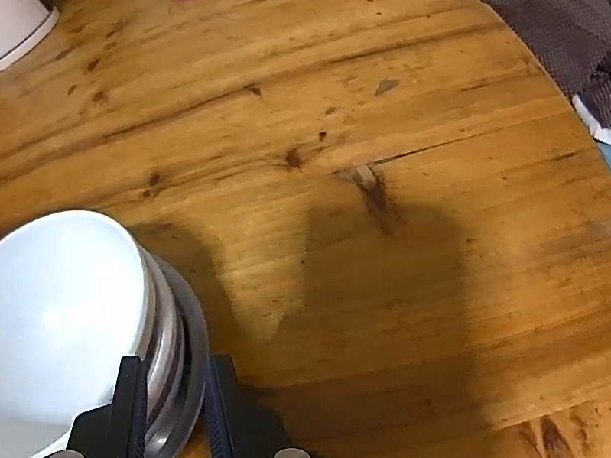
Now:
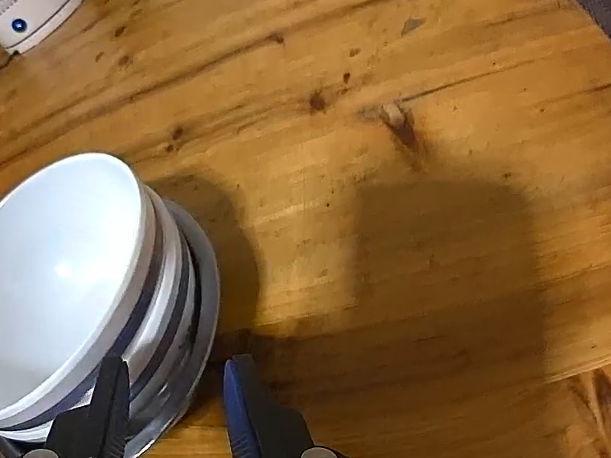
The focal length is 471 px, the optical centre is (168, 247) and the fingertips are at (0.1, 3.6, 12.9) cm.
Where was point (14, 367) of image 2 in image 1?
[12, 421]
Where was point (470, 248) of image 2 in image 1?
[435, 309]
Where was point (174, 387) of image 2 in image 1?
[171, 433]
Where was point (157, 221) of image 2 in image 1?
[155, 286]
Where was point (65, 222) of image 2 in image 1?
[59, 278]
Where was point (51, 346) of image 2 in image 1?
[49, 406]
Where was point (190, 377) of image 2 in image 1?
[184, 425]
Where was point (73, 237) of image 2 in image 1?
[68, 294]
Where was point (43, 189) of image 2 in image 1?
[35, 240]
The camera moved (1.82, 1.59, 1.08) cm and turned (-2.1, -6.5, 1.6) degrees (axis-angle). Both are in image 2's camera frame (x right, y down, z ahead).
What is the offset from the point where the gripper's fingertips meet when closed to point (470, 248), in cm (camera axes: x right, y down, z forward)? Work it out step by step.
In image 1: (435, 309)
Lens distortion: too large to triangulate
Depth ≈ 15.1 cm
Right of the camera ≈ 11.4 cm
Down from the camera ≈ 0.0 cm
From the fingertips = (right, down, depth) − fingertips = (11.4, 0.0, 15.1) − (0.1, 3.6, 12.9) = (11.3, -3.6, 2.2) cm
Between the fingers? no
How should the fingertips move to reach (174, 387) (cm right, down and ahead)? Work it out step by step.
In image 1: (171, 433)
Lens distortion: small
Without the rotation = (171, 433) rotated by (2.1, 6.5, -1.6) degrees = (229, 414)
Shift in x = 229 − 174 = 55 px
Pixels from centre = 229 − 168 = 61 px
Depth = (focal length × move right − pixels from centre × move ahead) ÷ shift = (471 × 1.82 − 61 × 1.08) ÷ 55 = (857.22 − 65.88) ÷ 55 = 791.34 ÷ 55 = 14.4 cm
Right of the camera = (x − centre x) × depth ÷ focal length = (174 − 168) × 14.4 ÷ 471 = 0.2 cm
Down from the camera = (y − centre y) × depth ÷ focal length = (387 − 247) × 14.4 ÷ 471 = 4.3 cm
From the fingertips = (right, down, depth) − fingertips = (0.2, 4.3, 14.4) − (0.1, 3.6, 12.9) = (0.1, 0.7, 1.5) cm
Between the fingers? maybe
